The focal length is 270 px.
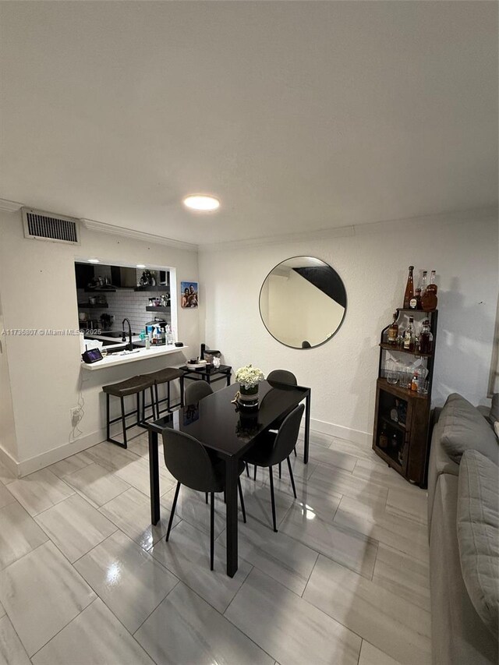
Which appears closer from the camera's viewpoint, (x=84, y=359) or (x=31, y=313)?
(x=31, y=313)

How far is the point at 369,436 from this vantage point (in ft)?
9.53

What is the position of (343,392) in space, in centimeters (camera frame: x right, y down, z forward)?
(106, 68, 304)

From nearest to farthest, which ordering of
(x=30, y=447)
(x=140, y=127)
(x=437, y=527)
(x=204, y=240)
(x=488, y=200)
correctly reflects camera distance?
1. (x=140, y=127)
2. (x=437, y=527)
3. (x=488, y=200)
4. (x=30, y=447)
5. (x=204, y=240)

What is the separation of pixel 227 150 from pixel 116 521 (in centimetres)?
248

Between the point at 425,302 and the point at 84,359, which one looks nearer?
the point at 425,302

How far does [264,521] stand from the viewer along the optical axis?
1950mm

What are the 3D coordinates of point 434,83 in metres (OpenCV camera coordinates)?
(0.63, -0.84, 0.91)

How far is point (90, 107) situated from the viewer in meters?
1.04

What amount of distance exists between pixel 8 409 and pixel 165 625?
85.0 inches

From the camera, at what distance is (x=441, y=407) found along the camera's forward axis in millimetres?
2463

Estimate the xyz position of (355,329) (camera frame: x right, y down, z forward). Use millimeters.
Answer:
(1142, -34, 2902)

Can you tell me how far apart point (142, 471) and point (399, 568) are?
208 cm

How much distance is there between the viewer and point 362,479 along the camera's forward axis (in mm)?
2396

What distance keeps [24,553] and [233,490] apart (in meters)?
1.43

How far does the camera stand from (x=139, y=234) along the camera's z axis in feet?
10.1

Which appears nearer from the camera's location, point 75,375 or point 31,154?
point 31,154

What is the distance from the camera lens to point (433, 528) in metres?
1.53

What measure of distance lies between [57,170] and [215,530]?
250cm

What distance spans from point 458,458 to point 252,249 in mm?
2892

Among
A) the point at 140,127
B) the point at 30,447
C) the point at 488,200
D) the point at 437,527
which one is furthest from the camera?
the point at 30,447

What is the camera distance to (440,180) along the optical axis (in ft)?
5.52

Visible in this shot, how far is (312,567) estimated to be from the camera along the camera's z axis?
5.26 ft
